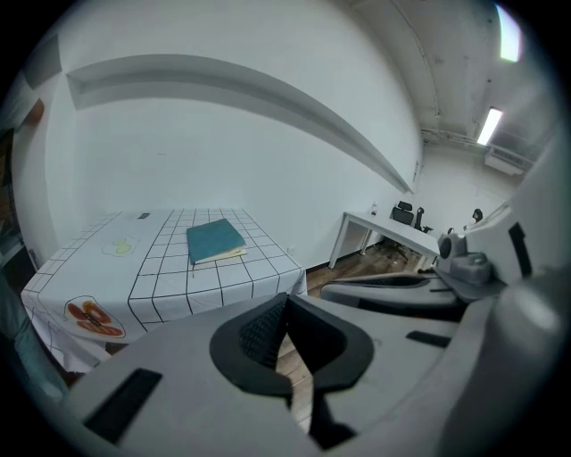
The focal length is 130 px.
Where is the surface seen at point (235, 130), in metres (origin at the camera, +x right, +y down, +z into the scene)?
(-0.267, -0.522, 0.604)

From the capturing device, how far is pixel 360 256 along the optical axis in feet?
6.667

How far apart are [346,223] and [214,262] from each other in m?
1.413

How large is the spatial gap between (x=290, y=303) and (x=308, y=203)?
1030 mm

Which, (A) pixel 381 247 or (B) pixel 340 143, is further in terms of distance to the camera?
(A) pixel 381 247

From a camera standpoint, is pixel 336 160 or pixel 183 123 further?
pixel 336 160

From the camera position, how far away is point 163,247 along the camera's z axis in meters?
0.301

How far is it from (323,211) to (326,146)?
21.86 inches

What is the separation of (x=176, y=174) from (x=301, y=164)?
0.770 m

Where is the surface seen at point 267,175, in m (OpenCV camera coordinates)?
(-0.117, -0.331, 0.804)

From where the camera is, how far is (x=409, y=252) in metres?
2.442

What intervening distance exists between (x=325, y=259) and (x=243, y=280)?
143.9 cm

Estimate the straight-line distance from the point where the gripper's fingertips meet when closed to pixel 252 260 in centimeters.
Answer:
25.7

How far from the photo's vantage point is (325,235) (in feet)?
4.509

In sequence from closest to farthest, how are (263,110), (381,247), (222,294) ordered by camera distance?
(222,294), (263,110), (381,247)

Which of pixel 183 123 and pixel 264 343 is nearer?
pixel 264 343

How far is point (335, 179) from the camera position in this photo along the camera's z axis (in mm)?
1137

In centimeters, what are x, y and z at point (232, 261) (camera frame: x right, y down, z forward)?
(-13.7, 8.4, 32.5)

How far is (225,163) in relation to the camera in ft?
2.134

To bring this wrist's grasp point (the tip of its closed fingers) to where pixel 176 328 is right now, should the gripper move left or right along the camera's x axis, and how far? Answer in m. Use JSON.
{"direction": "left", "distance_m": 0.061}

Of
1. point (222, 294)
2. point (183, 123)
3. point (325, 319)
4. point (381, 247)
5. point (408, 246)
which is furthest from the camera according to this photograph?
point (381, 247)

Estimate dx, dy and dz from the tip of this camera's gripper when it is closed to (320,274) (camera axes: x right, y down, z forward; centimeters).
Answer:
(39.3, 48.1, 137.2)

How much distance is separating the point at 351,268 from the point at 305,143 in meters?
1.607

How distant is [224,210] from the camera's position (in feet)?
2.338

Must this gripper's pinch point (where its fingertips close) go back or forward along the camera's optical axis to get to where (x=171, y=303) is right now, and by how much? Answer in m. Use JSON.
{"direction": "forward", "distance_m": 0.072}

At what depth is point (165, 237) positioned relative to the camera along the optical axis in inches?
13.63

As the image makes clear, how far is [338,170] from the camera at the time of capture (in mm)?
1113
